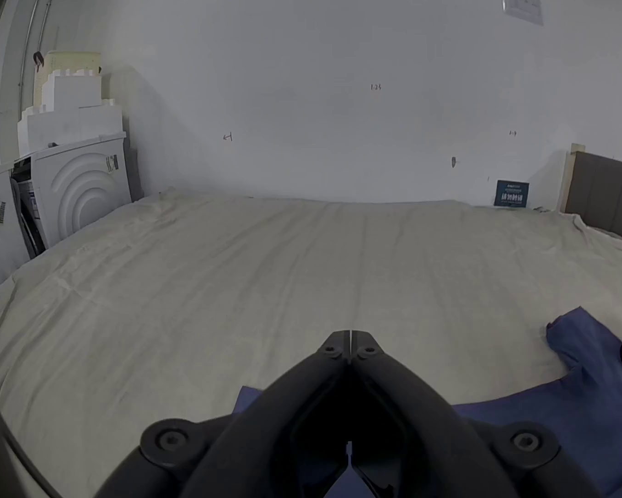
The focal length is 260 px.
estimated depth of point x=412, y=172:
953 mm
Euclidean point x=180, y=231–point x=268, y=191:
488 mm
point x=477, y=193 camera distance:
923 mm
